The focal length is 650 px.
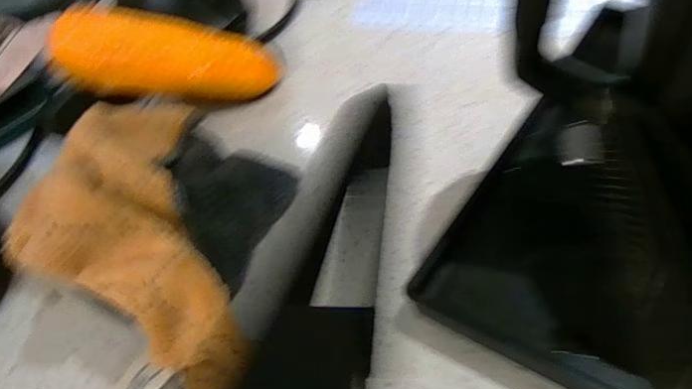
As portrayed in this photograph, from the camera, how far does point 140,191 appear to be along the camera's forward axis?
0.999 feet

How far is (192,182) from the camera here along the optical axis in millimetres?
335

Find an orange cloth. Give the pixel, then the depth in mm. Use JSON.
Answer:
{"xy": [123, 241], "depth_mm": 297}

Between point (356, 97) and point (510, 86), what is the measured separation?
96 millimetres

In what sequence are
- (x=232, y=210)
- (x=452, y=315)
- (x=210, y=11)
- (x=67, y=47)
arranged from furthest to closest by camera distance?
(x=210, y=11), (x=67, y=47), (x=232, y=210), (x=452, y=315)

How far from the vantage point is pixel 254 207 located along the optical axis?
1.150 feet

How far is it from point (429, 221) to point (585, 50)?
162mm

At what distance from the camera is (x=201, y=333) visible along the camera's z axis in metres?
0.292

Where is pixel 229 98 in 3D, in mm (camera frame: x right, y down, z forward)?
(-71, -61, 420)

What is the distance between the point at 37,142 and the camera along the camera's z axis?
410mm

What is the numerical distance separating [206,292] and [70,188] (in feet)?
0.237

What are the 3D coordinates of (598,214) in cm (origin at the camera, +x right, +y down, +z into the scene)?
(12.6, 1.1, 31.3)

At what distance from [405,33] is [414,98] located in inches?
2.57

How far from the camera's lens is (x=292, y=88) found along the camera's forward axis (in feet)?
1.390

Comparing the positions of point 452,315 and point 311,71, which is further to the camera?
point 311,71

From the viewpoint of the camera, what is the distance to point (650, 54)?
245 mm

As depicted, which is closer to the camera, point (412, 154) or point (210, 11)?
point (412, 154)

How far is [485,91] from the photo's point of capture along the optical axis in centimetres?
38.8
